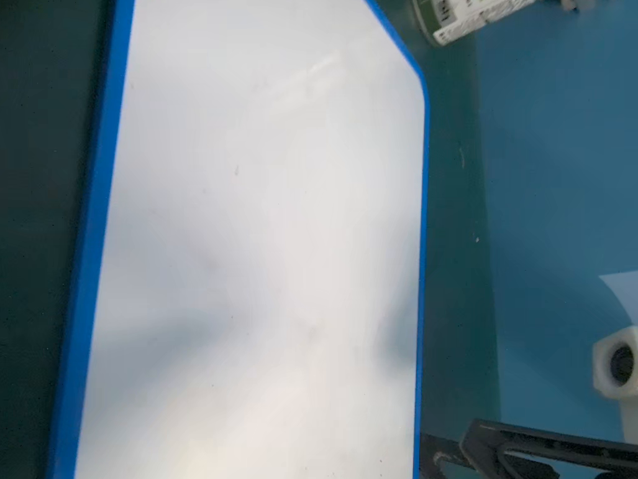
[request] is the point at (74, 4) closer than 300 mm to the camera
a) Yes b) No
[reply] a
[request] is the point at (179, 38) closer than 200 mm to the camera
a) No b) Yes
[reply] b
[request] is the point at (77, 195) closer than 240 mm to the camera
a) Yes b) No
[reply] a
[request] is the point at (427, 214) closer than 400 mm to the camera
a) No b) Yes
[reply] b
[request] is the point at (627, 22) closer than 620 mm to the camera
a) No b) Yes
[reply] b
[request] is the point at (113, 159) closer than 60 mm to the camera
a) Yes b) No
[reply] b
